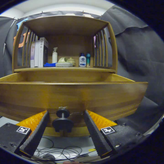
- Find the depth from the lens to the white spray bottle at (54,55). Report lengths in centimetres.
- 53.2 centimetres.
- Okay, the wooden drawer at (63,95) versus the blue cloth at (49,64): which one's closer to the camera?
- The wooden drawer.
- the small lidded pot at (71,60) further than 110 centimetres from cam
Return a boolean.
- False
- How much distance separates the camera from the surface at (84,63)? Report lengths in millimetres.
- 611 millimetres.
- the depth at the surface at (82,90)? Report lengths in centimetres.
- 13.2 centimetres.
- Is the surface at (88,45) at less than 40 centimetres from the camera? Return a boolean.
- False
